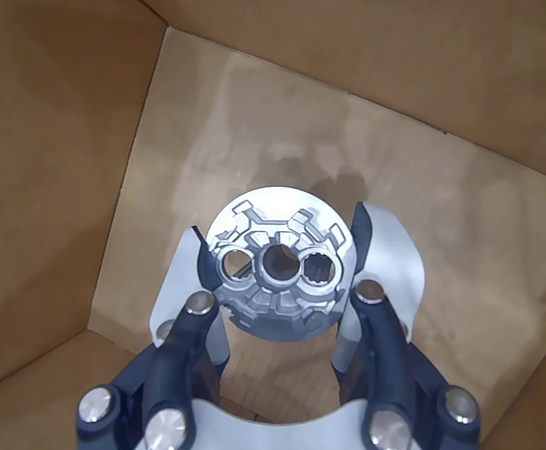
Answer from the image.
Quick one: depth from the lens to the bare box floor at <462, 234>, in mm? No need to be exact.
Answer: 161
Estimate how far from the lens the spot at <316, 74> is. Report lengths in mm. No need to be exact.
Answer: 152
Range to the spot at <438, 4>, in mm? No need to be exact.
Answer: 63
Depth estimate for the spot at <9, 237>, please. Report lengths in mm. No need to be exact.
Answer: 141
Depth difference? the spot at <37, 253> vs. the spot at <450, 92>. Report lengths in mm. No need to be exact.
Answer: 55
